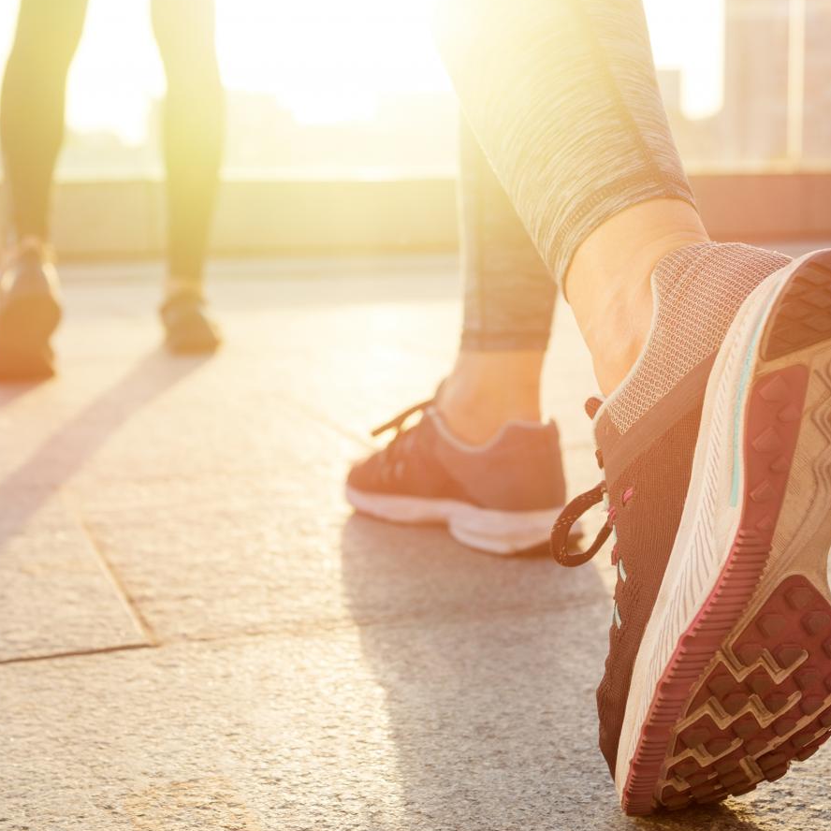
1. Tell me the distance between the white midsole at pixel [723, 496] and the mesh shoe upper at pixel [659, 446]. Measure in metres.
0.061 metres
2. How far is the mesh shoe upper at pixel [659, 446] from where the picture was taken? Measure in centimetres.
95.6 centimetres
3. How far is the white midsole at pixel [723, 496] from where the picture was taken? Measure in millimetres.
902 millimetres
